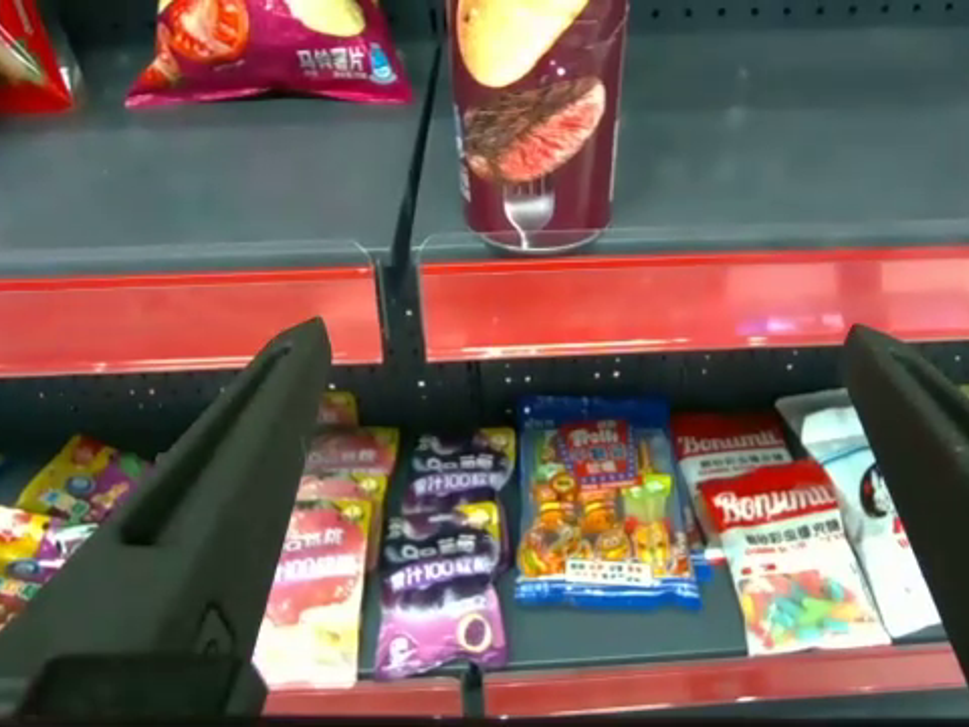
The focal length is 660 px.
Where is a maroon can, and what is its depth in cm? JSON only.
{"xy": [533, 51], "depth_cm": 21.8}
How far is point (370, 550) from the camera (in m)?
0.605
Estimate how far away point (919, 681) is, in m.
0.578
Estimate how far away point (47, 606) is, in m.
0.070
